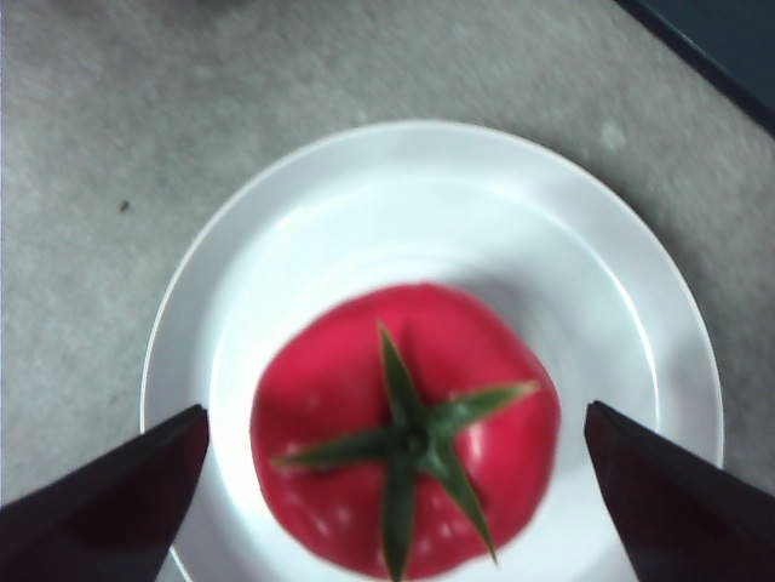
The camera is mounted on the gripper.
> What's the move from fingertips to the tomato near (406, 479), per gripper axis, in centimeters?
right: 0.1; down: 1.3; back: 0.4
